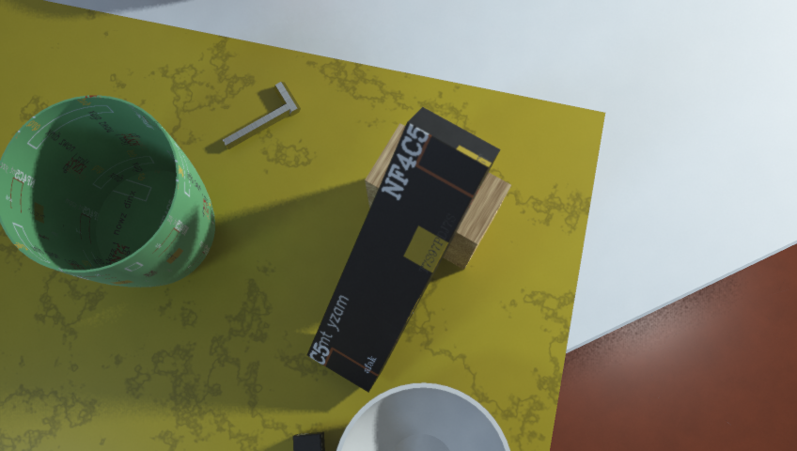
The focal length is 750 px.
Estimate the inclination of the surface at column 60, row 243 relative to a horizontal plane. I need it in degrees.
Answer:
86
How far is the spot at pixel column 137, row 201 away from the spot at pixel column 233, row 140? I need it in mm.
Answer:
76
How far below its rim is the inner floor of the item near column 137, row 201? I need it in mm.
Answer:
111
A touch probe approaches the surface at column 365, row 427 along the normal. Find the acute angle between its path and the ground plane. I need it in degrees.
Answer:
32
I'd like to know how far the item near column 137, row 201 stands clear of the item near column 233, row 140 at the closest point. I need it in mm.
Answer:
31
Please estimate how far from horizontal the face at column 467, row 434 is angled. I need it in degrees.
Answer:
46
